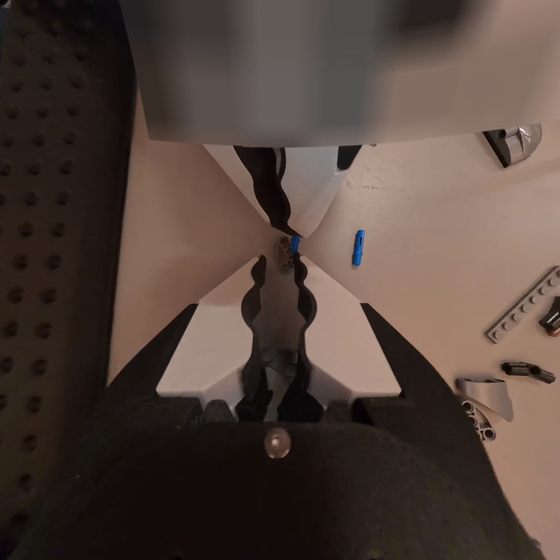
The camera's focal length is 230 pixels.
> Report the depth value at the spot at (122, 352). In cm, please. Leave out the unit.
16.4
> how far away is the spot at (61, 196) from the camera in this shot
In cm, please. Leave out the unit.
15.8
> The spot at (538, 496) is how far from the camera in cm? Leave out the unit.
13.7
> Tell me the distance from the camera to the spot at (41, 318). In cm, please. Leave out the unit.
14.8
